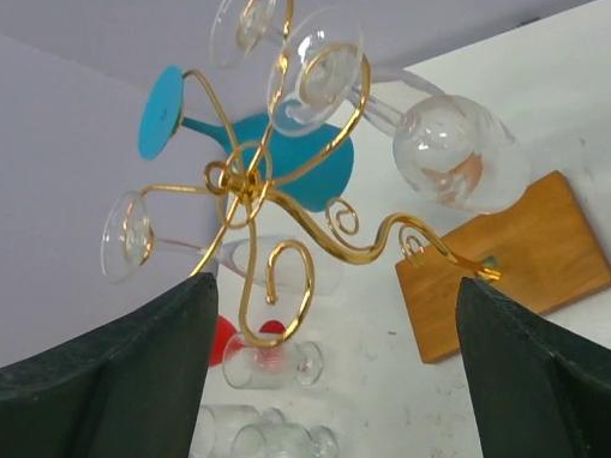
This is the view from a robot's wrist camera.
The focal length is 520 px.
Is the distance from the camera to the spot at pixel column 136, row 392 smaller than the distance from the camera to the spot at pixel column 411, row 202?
Yes.
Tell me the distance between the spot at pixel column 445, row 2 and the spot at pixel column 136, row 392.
595 mm.
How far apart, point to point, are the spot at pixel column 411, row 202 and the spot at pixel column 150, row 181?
449 mm.
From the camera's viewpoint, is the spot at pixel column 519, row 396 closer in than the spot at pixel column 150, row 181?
Yes.
